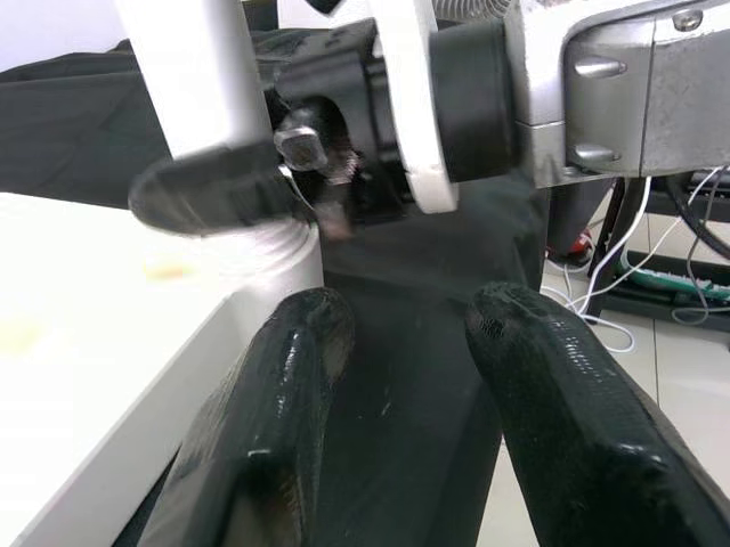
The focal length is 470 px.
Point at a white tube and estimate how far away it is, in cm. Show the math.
Position in the image: (194, 48)
Edges: (145, 81), (254, 53)
Size in pixels = √((254 − 145)² + (81 − 53)²) = 113 px
Actual size ≈ 3.7 cm
Depth = focal length × actual size ÷ size in pixels = 470 × 3.7 ÷ 113 = 15.4 cm
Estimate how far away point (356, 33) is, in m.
0.135
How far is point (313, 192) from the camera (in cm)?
14.2
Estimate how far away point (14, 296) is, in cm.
19.8
